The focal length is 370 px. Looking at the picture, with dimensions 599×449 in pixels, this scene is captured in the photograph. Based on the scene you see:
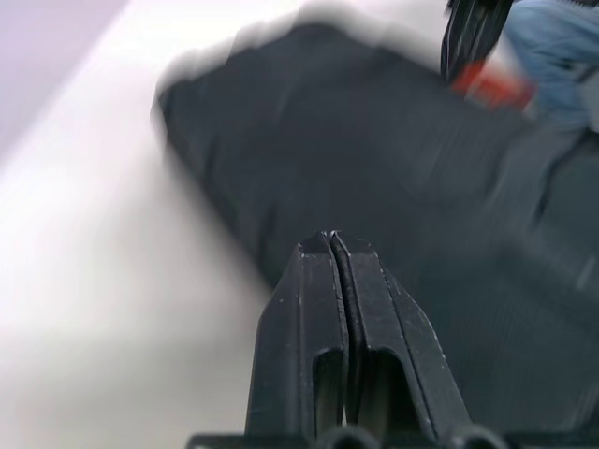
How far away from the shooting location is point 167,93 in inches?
7.41

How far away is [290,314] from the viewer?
0.06 metres

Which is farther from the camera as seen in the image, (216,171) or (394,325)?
(216,171)

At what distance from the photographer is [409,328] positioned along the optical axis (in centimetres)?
6.2

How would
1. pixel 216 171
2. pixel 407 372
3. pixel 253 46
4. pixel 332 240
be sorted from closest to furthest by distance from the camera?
pixel 407 372, pixel 332 240, pixel 216 171, pixel 253 46

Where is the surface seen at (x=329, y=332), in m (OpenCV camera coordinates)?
(0.005, 0.018, 0.061)

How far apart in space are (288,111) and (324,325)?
0.14 metres

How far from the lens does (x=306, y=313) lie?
0.06 metres

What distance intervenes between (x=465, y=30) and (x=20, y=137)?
30.3 centimetres

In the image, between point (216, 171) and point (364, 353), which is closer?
point (364, 353)

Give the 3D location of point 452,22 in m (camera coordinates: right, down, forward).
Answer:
(0.089, -0.120, 0.215)

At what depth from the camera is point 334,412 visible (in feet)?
0.20

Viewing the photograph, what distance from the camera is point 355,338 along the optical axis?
62 mm

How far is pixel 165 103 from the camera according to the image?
7.19 inches

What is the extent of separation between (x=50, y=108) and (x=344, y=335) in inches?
12.29

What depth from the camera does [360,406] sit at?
0.06 metres

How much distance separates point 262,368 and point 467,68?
22.0 centimetres
